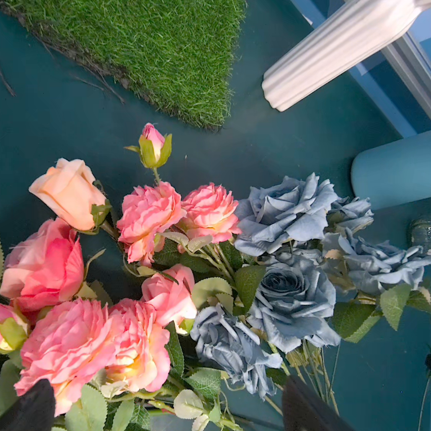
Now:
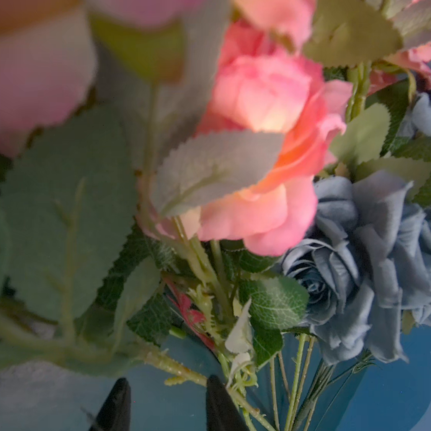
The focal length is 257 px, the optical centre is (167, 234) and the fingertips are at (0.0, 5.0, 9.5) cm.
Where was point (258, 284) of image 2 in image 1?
[188, 380]
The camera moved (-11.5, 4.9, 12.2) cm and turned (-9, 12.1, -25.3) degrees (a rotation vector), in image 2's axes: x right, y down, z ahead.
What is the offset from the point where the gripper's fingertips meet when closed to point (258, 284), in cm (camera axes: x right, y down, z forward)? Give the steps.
In image 1: (188, 380)
Lens distortion: small
Corrected for the turn = (188, 380) rotated by (9, -12.1, 25.3) degrees = (82, 319)
Shift in x = 82 - 258 = -176 px
Pixels from centre = 82 - 167 = -85 px
Depth = (focal length * move right - pixels from centre * move ahead) / shift = (257 * (-11.5) - (-85) * 12.2) / (-176) = (-2955.5 - (-1037)) / (-176) = -1918.5 / (-176) = 10.9 cm
Right of the camera = (x - centre x) * depth / focal length = (258 - 167) * 10.9 / 257 = 3.9 cm
Down from the camera = (y - centre y) * depth / focal length = (284 - 234) * 10.9 / 257 = 2.1 cm
Offset = (right, down, depth) - fingertips = (3.9, 2.1, 10.9) - (0.0, 5.0, 9.5) = (3.9, -2.9, 1.4) cm
Is that point where the fingertips would close? no
